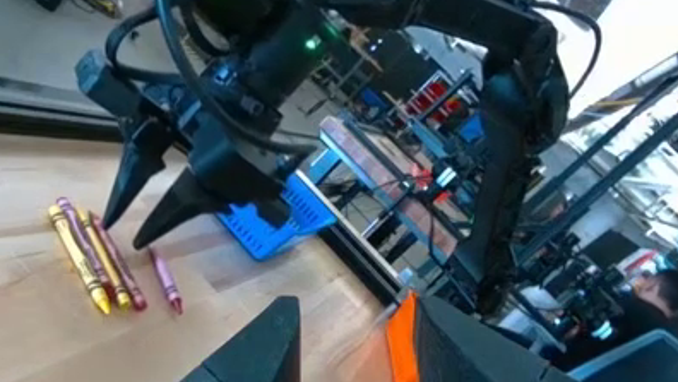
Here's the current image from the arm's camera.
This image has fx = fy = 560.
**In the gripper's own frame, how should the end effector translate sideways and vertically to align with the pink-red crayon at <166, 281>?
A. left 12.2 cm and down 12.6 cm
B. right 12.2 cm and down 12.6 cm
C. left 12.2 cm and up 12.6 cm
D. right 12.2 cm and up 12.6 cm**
A

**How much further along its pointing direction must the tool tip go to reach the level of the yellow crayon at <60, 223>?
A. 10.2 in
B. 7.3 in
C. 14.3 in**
A

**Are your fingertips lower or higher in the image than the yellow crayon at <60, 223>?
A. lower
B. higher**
A

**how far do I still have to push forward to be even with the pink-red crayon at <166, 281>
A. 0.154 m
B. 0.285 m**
B

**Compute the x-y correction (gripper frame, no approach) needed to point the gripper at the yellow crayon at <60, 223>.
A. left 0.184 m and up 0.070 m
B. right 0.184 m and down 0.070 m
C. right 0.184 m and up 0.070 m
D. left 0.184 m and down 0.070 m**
D

